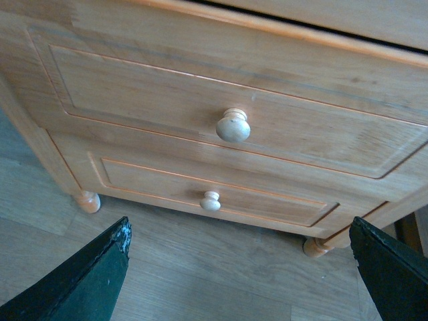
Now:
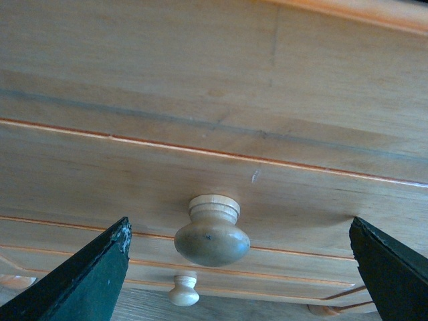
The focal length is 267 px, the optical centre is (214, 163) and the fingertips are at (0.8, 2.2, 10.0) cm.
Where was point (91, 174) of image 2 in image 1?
[183, 94]
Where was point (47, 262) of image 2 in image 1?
[124, 175]
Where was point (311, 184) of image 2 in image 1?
[278, 102]
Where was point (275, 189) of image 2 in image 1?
[262, 105]
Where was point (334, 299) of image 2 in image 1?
[317, 226]
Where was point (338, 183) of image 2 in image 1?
[289, 102]
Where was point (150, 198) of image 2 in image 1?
[204, 110]
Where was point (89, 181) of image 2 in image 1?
[180, 98]
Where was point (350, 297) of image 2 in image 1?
[327, 223]
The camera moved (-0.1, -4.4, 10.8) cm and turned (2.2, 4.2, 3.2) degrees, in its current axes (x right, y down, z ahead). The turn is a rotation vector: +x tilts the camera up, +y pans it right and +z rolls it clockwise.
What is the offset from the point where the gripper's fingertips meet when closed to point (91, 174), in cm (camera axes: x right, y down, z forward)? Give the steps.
In image 1: (183, 94)
Lens distortion: small
Without the rotation = (183, 94) rotated by (-2.2, -4.2, -3.2) degrees = (160, 106)
Shift in x = 160 - 91 = 69 px
Pixels from centre = 160 - 214 = -54 px
Depth = (focal length × move right - pixels from centre × move ahead) / shift = (267 × (-0.1) - (-54) × 10.8) / 69 = (-26.7 - (-583.2)) / 69 = 556.5 / 69 = 8.1 cm
Right of the camera = (x - centre x) × depth / focal length = (91 - 214) × 8.1 / 267 = -3.7 cm
Down from the camera = (y - centre y) × depth / focal length = (174 - 163) × 8.1 / 267 = 0.3 cm
Offset = (right, down, depth) - fingertips = (-3.7, 0.3, 8.1) - (0.8, 2.2, 10.0) = (-4.5, -1.9, -1.9) cm
If I closed now, would that point be between the fingertips? no
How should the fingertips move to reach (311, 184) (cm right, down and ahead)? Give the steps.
In image 1: (278, 102)
Lens distortion: small
Without the rotation = (278, 102) rotated by (-2.2, -4.2, -3.2) degrees = (254, 111)
Shift in y = 111 - 184 = -73 px
Pixels from centre = 111 - 163 = -52 px
Depth = (focal length × move down - pixels from centre × move ahead) / shift = (267 × (-4.4) - (-52) × 10.8) / (-73) = (-1174.8 - (-561.6)) / (-73) = -613.2 / (-73) = 8.4 cm
Right of the camera = (x - centre x) × depth / focal length = (311 - 214) × 8.4 / 267 = 3.1 cm
Down from the camera = (y - centre y) × depth / focal length = (184 - 163) × 8.4 / 267 = 0.7 cm
Offset = (right, down, depth) - fingertips = (3.1, 0.7, 8.4) - (0.8, 2.2, 10.0) = (2.3, -1.5, -1.6) cm
If I closed now, would that point be between the fingertips? no
